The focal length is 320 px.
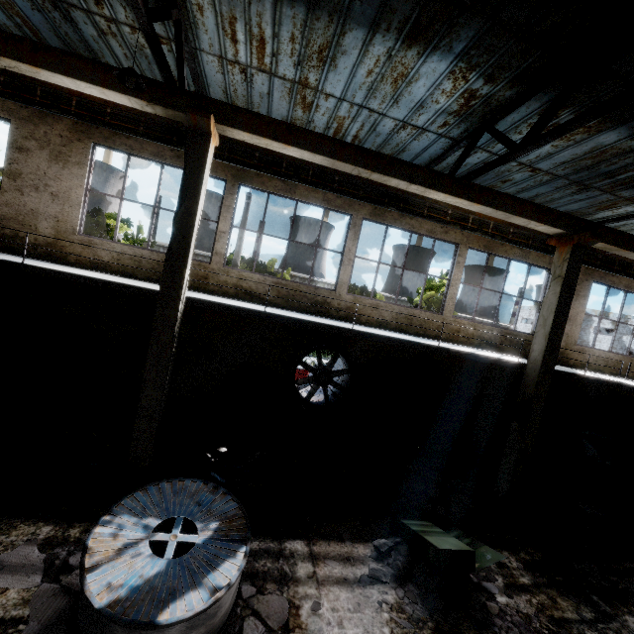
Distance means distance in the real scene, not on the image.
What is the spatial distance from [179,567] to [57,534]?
278 cm

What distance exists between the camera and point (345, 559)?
5.92 m

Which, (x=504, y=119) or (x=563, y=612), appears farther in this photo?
(x=504, y=119)

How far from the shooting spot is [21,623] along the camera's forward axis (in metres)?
3.88

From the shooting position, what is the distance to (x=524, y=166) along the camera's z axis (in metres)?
9.08

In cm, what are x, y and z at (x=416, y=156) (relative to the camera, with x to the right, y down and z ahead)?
(305, -493, 970)

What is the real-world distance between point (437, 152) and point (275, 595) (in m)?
10.9

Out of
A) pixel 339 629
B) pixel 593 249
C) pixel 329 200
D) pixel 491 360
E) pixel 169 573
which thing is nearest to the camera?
pixel 169 573

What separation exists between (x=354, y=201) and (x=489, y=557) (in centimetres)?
965

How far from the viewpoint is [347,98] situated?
775cm

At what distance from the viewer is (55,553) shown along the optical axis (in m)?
4.85

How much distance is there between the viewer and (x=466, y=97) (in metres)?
6.91

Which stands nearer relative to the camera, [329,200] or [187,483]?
[187,483]

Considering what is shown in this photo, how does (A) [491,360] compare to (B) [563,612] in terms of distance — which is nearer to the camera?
(B) [563,612]

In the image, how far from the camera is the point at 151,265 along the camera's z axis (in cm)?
953

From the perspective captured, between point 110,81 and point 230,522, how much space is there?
835cm

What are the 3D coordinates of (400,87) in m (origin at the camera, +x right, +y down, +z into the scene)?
(1.85, -5.08, 7.02)

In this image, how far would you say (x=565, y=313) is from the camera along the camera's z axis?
879cm

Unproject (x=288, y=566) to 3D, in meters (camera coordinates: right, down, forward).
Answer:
(-0.49, 4.33, 5.51)

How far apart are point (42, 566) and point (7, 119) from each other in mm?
10742

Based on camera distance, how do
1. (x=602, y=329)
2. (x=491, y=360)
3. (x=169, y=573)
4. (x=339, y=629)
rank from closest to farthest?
(x=169, y=573) < (x=339, y=629) < (x=491, y=360) < (x=602, y=329)

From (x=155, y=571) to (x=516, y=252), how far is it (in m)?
13.5

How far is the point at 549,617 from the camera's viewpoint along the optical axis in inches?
221
